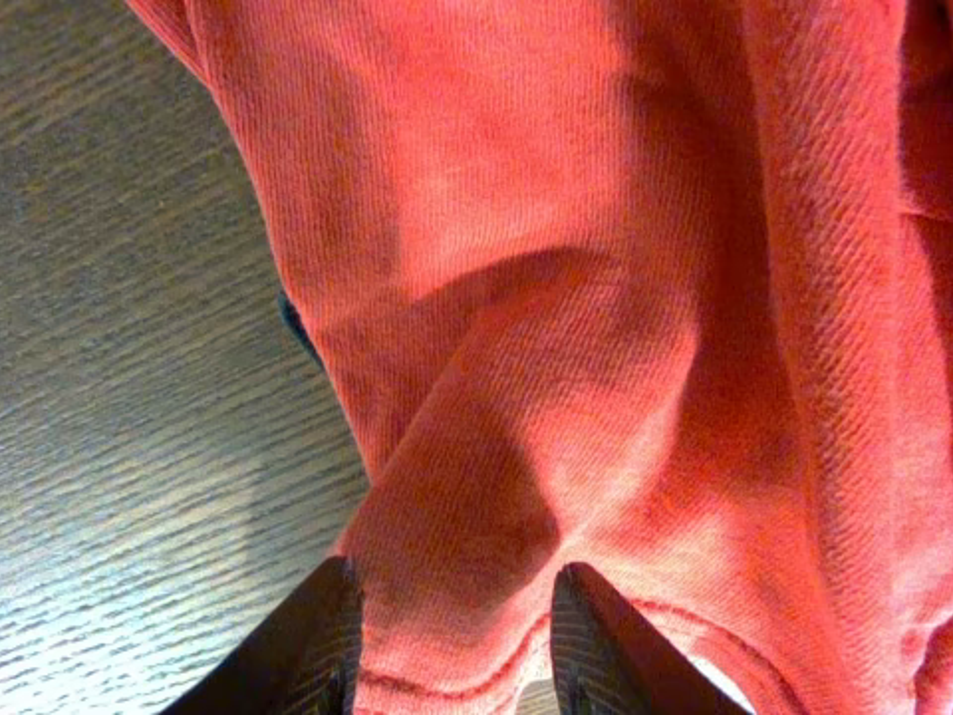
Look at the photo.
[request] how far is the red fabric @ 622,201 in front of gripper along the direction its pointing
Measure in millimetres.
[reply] 15
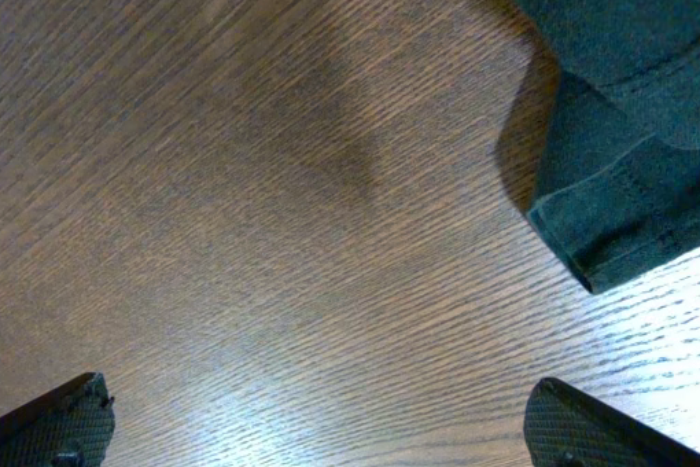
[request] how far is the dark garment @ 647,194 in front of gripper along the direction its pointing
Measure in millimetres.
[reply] 46
